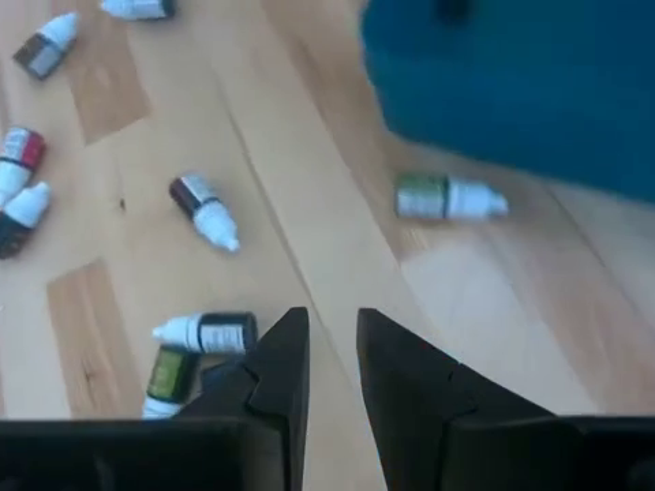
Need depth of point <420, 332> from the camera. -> about 202 millimetres
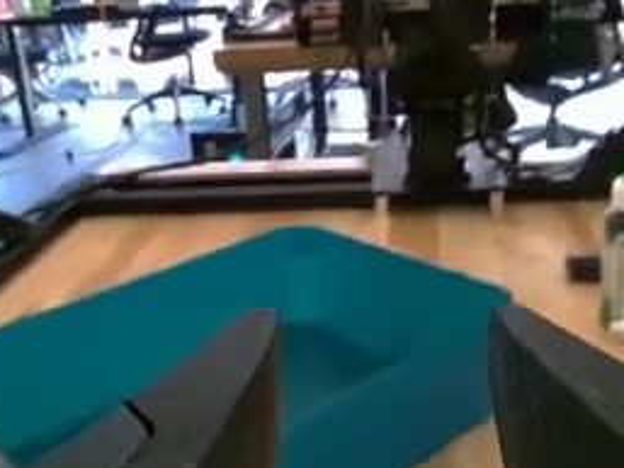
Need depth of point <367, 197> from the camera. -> about 754 millimetres
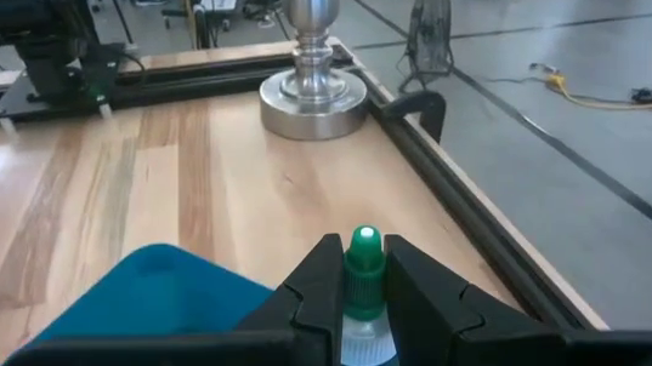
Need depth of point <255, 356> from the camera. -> about 36 millimetres
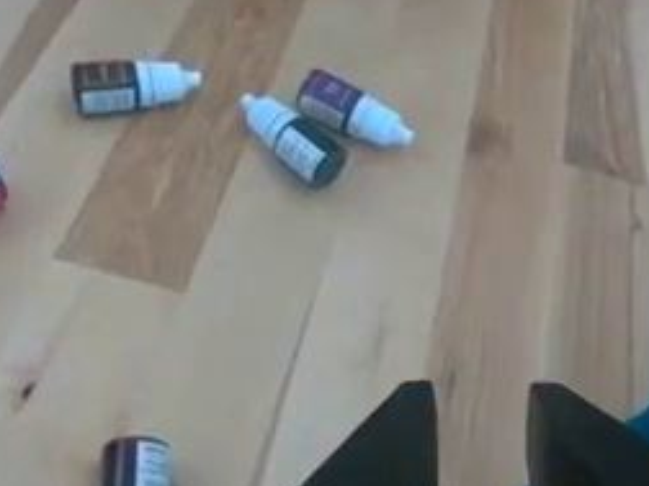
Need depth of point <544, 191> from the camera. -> about 349 millimetres
